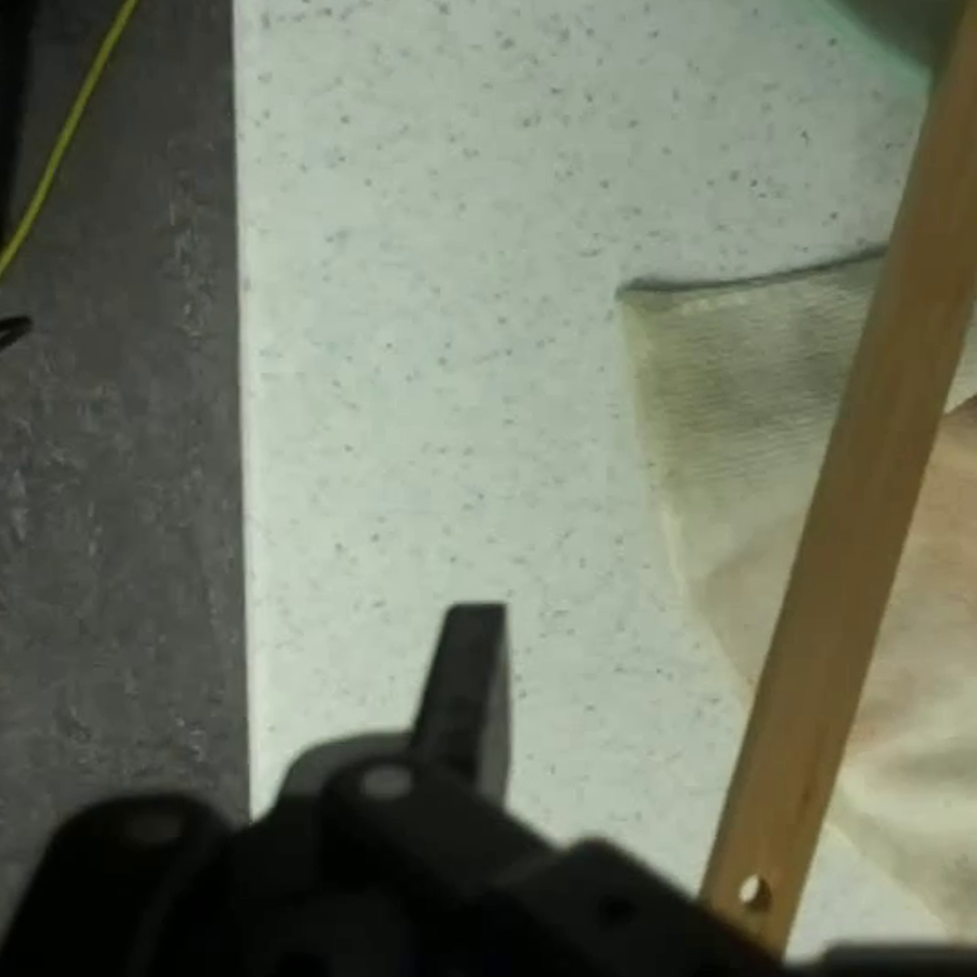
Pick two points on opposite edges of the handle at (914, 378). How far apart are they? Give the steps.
Physical span ~ 1.5 cm
Edge pixels: (852, 360), (948, 388)
Span in the image = sqrt((948 - 852)**2 + (388 - 360)**2) = 100 px
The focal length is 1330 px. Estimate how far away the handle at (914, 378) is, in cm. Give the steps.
Distance = focal length * physical span / span in the image = 1330 * 1.5 / 100 = 19.9 cm
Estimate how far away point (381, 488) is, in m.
0.334
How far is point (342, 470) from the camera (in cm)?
33.1
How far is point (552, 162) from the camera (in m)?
0.304
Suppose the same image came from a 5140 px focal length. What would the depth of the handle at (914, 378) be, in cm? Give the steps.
Distance = focal length * physical span / span in the image = 5140 * 1.5 / 100 = 77.1 cm
